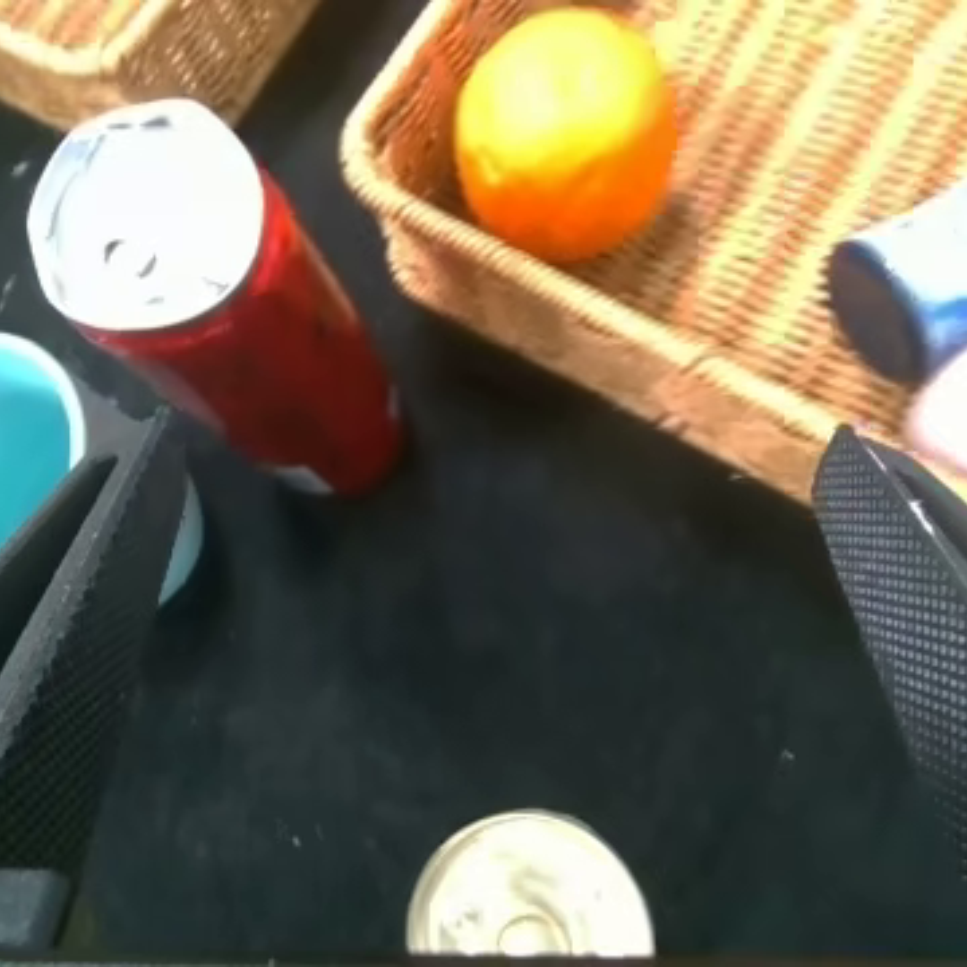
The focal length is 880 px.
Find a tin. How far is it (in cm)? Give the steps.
Position in the image: (519, 903)
Opposite edges: (418, 881), (638, 884)
Apparent size = √((638 − 418)² + (884 − 881)²) = 220 px
True size ≈ 6.0 cm
Depth = focal length × true size / apparent size = 880 × 6.0 / 220 = 24.0 cm
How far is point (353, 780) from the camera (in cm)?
29.0
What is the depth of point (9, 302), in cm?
36.5
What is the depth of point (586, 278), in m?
0.31
